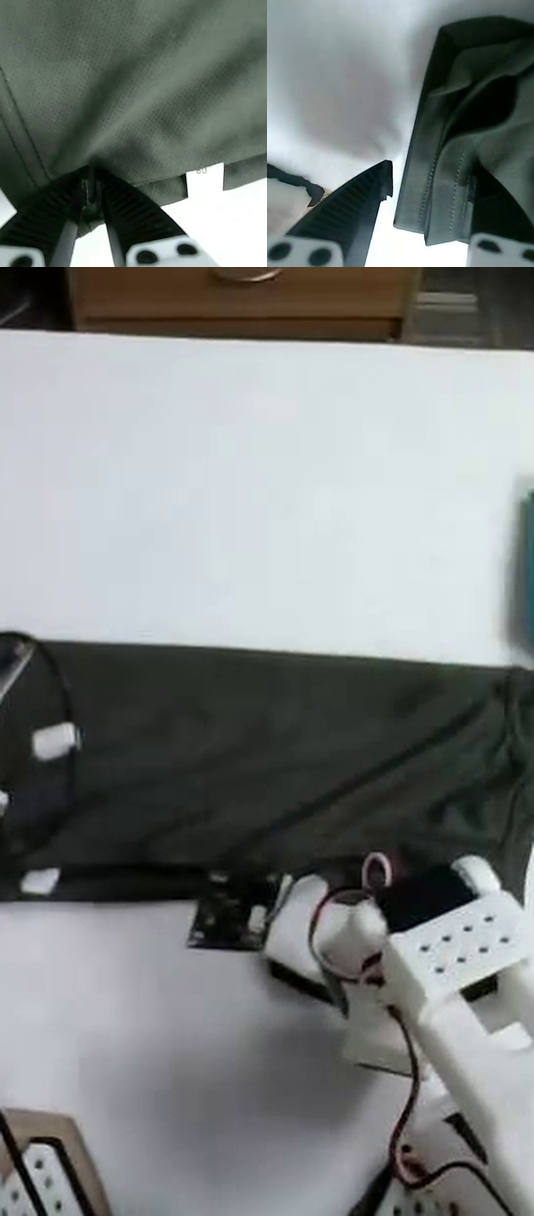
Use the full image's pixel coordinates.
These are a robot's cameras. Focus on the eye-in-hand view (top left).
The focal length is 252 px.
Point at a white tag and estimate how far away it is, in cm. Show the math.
Location: (204, 175)
Endpoints: (187, 184), (223, 178)
Span in the image = sqrt((223 - 187)**2 + (184 - 178)**2) = 36 px
Actual span ~ 1.8 cm
Depth = focal length * actual span / span in the image = 252 * 1.8 / 36 = 12.6 cm
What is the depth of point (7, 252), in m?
0.073
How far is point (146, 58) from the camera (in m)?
0.103
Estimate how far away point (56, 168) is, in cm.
12.4
